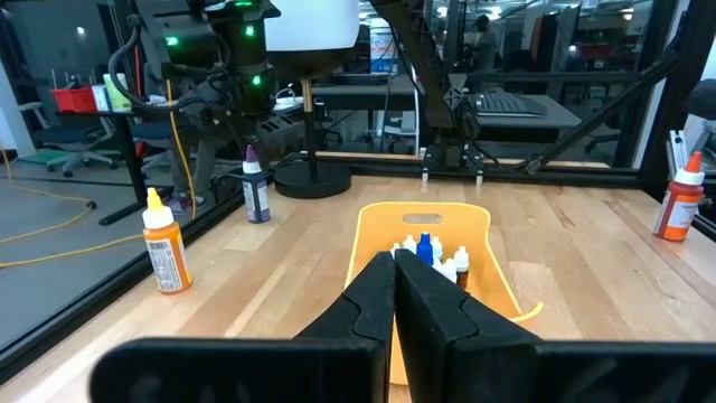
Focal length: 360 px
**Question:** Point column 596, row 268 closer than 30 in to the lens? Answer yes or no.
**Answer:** yes

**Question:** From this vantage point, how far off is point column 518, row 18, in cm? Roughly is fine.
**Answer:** about 318 cm

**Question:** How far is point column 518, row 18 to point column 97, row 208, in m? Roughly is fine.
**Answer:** about 3.75 m

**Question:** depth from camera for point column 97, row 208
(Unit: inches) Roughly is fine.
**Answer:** about 102 in

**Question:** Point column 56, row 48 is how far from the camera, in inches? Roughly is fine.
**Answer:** about 115 in

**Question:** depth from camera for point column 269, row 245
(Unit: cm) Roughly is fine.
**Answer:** about 50 cm

